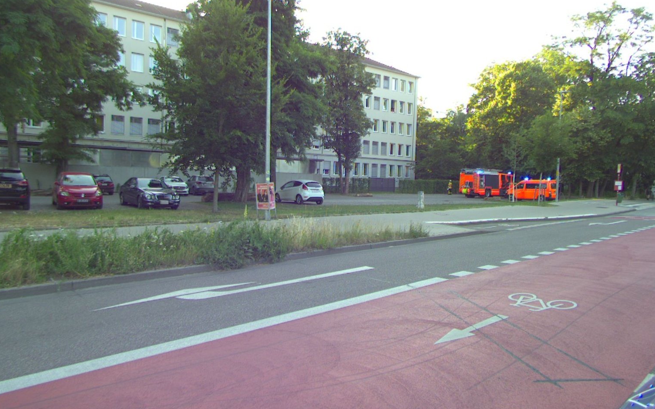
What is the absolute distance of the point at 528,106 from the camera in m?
60.1

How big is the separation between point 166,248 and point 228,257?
1221mm

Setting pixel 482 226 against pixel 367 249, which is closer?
pixel 367 249

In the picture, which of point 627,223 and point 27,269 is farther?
point 627,223

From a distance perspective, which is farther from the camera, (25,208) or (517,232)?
(25,208)

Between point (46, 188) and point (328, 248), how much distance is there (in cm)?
2432

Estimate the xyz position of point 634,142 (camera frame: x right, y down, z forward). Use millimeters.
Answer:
(33885, -6660, 49885)

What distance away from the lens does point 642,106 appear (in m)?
50.8

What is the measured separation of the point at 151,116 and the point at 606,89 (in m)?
47.9

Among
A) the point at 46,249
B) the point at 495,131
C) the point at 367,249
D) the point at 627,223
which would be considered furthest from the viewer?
the point at 495,131

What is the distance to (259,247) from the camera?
335 inches

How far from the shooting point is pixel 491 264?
339 inches

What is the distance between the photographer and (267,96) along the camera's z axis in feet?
46.6

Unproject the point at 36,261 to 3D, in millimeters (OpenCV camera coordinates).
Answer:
(-4497, 857, 6369)

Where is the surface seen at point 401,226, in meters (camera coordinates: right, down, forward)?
(2.39, 0.70, 14.27)

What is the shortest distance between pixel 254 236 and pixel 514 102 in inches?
2279

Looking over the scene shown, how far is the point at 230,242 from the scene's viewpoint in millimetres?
8053

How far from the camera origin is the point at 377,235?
453 inches

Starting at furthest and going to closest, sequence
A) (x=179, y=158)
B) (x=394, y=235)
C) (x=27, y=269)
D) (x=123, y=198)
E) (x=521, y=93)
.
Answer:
(x=521, y=93)
(x=123, y=198)
(x=179, y=158)
(x=394, y=235)
(x=27, y=269)

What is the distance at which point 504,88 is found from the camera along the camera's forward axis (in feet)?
200

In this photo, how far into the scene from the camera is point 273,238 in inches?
353

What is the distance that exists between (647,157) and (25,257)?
5806 cm

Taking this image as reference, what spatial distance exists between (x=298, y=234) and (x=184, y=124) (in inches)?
406
